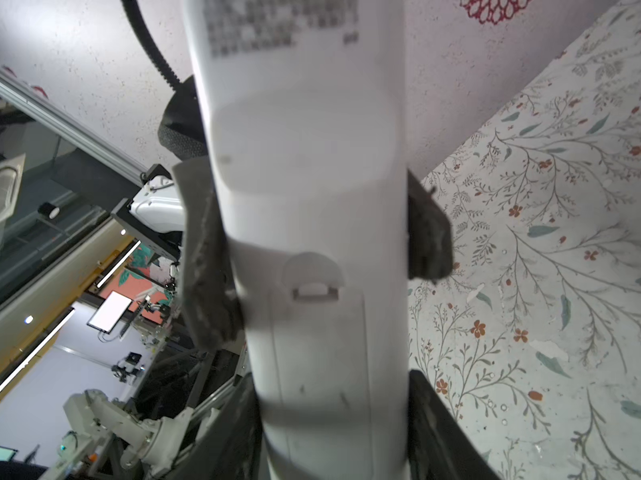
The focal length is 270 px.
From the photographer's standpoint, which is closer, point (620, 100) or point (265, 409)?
point (265, 409)

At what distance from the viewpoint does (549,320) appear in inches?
10.24

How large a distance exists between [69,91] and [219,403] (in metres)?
0.818

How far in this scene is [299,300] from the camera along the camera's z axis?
0.231ft

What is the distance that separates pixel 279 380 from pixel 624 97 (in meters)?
0.503

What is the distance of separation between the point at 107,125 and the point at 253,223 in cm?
78.8

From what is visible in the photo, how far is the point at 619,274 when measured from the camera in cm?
23.3

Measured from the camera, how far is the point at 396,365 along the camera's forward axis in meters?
0.078

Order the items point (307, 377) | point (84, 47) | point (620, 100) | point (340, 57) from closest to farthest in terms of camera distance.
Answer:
1. point (340, 57)
2. point (307, 377)
3. point (620, 100)
4. point (84, 47)

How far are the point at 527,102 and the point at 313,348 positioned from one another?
1.900ft

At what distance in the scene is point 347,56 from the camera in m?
0.053

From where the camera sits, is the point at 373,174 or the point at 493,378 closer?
the point at 373,174

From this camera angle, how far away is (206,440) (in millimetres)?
65

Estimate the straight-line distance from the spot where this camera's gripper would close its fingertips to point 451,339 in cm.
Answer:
30.0

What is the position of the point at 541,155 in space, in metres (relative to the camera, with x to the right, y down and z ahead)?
(0.319, -0.114, 0.365)

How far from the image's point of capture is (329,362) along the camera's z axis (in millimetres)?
74

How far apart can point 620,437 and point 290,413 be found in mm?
264

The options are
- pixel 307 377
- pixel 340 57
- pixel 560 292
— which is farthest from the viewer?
pixel 560 292

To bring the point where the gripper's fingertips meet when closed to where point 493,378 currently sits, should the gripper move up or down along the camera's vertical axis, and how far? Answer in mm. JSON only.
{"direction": "down", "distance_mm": 88}

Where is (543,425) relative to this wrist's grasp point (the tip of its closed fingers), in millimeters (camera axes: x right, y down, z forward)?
(188, 101, 127)

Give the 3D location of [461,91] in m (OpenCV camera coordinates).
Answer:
(0.304, -0.300, 0.553)

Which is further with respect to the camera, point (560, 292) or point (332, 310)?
point (560, 292)

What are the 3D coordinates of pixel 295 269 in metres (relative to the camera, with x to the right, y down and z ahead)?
(-0.006, 0.007, 0.068)

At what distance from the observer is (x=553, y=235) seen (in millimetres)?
298

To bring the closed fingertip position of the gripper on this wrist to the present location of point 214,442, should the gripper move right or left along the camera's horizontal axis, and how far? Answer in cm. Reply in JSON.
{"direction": "left", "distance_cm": 2.9}

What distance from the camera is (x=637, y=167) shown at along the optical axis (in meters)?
0.263

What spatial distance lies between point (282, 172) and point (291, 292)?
0.093ft
